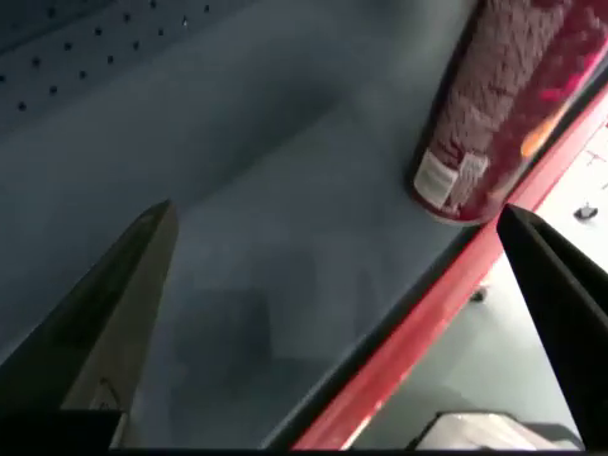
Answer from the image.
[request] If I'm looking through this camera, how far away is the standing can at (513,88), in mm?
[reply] 189
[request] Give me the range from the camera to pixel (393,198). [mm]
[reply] 279
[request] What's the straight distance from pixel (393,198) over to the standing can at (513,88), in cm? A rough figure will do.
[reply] 11
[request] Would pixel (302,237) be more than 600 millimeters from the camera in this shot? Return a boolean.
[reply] False
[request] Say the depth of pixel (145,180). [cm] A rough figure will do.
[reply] 28
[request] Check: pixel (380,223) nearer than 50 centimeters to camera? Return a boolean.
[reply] True
